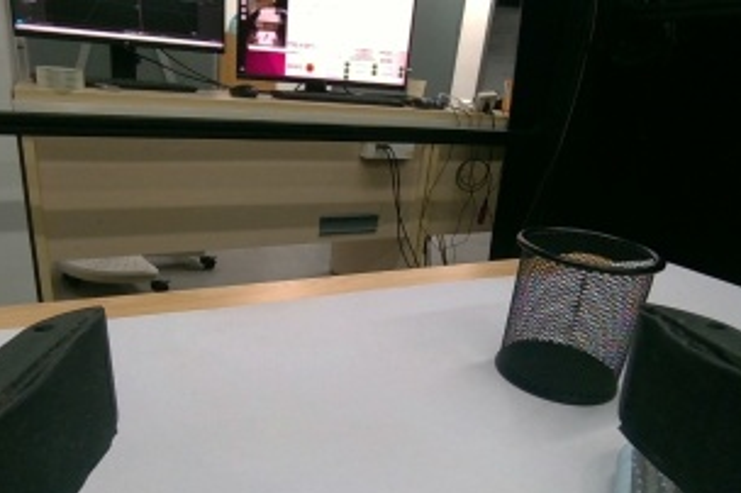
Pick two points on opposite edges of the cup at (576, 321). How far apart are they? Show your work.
True size ≈ 12.5 cm
Opposite edges: (560, 402), (594, 232)
Apparent size = √((594 − 560)² + (402 − 232)²) = 173 px
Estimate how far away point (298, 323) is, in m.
0.437
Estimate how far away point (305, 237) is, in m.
1.669
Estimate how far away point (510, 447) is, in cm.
30.3
